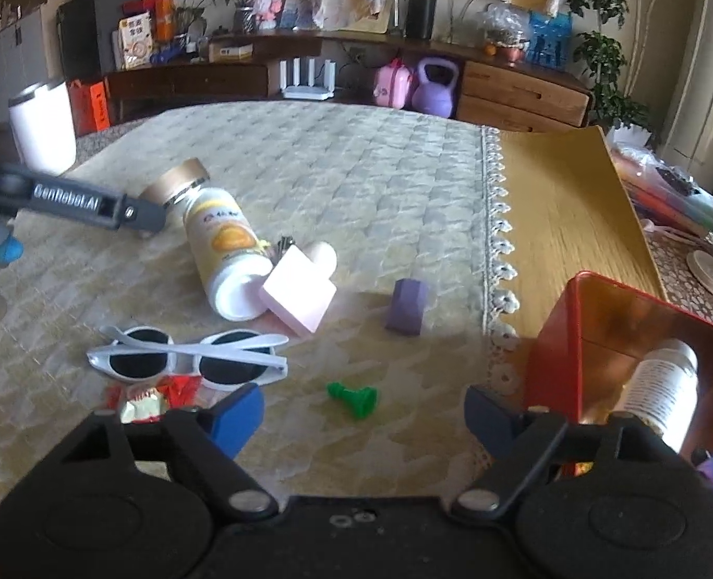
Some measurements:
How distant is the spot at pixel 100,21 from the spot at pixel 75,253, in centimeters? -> 232.1 cm
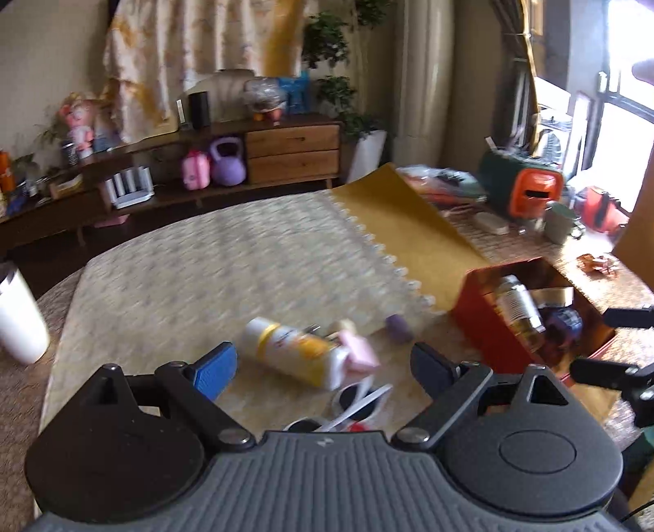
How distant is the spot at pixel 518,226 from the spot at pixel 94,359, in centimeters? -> 82.5 cm
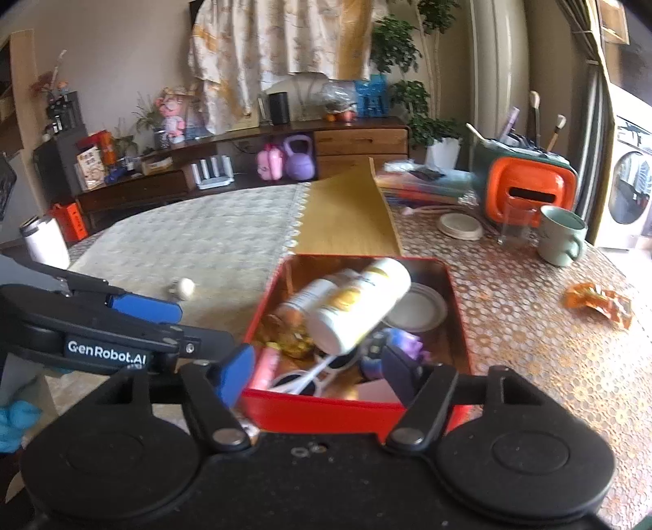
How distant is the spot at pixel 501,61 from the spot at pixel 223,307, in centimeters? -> 170.2 cm
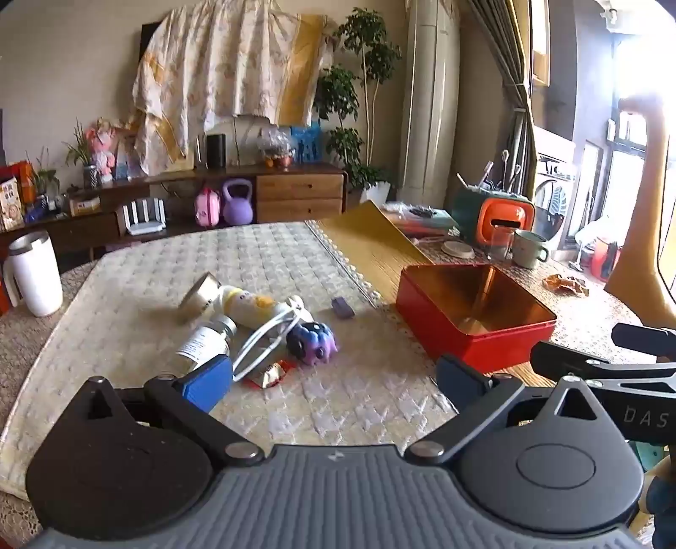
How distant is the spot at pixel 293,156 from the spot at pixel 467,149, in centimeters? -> 108.7 cm
